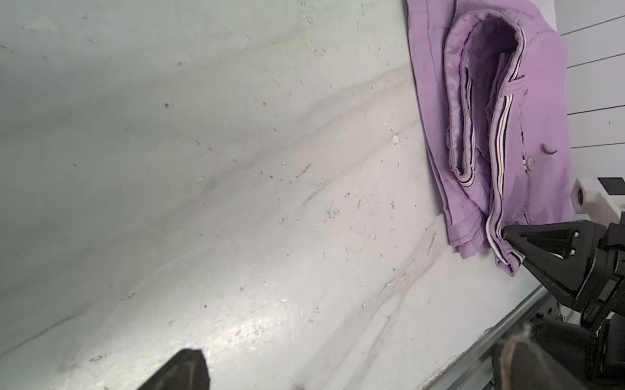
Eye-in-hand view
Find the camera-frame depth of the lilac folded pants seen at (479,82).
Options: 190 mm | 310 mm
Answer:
310 mm
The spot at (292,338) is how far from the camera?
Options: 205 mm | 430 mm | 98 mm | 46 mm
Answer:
205 mm
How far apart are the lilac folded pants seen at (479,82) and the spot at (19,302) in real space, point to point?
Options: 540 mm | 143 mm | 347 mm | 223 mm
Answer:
347 mm
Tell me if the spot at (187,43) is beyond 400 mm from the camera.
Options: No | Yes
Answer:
No
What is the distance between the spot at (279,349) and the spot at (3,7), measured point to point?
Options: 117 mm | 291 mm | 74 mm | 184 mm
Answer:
184 mm
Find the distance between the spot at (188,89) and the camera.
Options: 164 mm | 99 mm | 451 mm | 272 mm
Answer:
164 mm
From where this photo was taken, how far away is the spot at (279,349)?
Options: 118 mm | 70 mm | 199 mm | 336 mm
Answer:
199 mm
